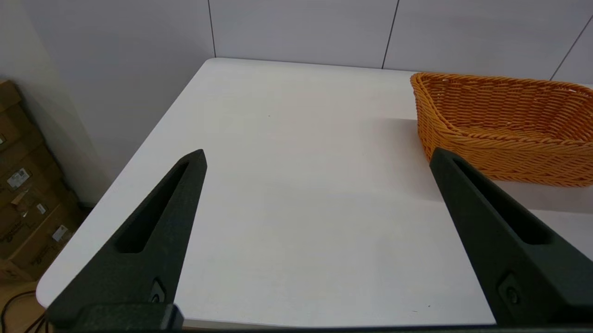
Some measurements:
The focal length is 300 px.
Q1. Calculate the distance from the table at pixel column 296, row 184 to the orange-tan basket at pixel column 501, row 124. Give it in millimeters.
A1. 397 millimeters

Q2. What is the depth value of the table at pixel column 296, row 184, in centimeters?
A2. 39.4 centimeters

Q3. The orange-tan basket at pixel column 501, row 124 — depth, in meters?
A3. 0.526 meters

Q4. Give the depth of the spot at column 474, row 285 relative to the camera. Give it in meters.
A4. 0.300 meters

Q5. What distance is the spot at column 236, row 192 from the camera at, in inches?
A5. 14.8 inches

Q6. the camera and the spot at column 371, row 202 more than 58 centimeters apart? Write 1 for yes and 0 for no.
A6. 0

